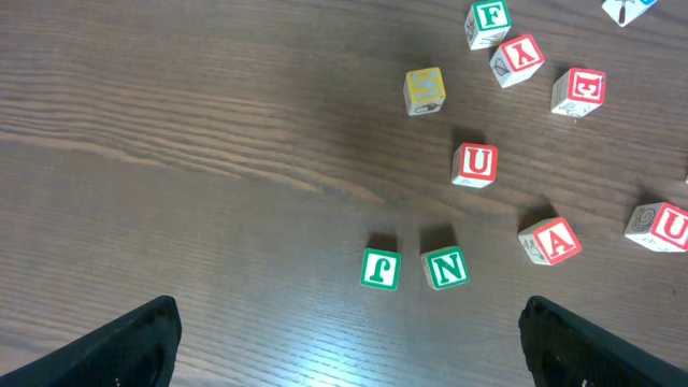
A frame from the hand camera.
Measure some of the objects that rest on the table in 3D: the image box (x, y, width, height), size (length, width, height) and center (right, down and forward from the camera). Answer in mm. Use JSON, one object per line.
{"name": "red letter block", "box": [518, 217, 64, 49], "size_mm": [34, 32, 32], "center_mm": [172, 41, 294]}
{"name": "red letter block", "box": [452, 143, 47, 45], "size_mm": [34, 34, 31], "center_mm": [114, -23, 310]}
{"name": "red letter block", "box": [550, 69, 56, 48], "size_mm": [34, 32, 32], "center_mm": [210, -89, 313]}
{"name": "red letter block", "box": [490, 34, 55, 54], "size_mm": [35, 35, 31], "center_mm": [160, -120, 323]}
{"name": "yellow letter block", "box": [404, 68, 42, 48], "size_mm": [33, 32, 31], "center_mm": [73, -92, 325]}

